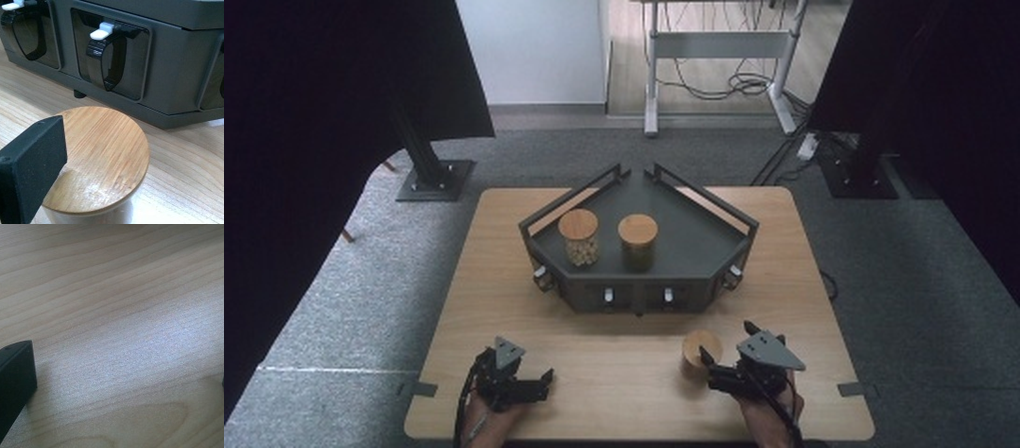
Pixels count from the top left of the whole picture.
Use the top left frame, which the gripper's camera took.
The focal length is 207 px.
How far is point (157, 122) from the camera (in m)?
0.223
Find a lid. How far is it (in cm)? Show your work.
Position in the image: (99, 156)
Endpoints: (68, 157), (146, 171)
Size in pixels = sqrt((146 - 68)**2 + (171 - 157)**2) = 79 px
Physical size ~ 3.6 cm
Depth = focal length * physical size / size in pixels = 207 * 3.6 / 79 = 9.4 cm
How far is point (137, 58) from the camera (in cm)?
18.3
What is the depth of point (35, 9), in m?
0.207
